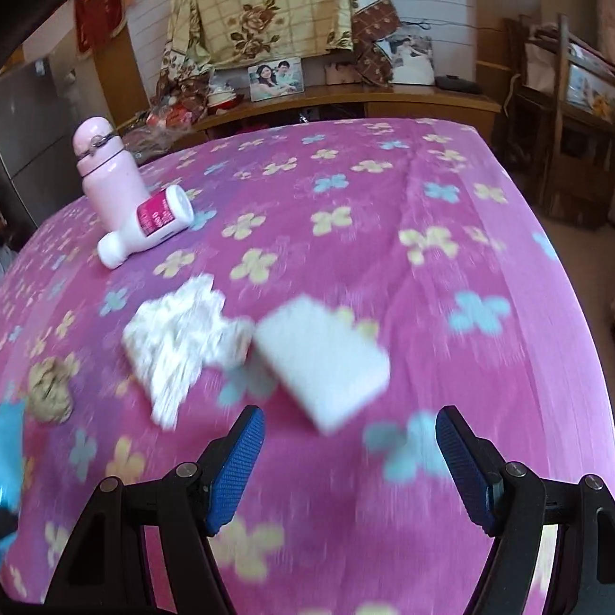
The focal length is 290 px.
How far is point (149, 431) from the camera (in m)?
0.141
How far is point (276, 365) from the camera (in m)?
0.128
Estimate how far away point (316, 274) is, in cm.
19.8
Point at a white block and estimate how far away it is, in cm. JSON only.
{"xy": [323, 362], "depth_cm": 12.4}
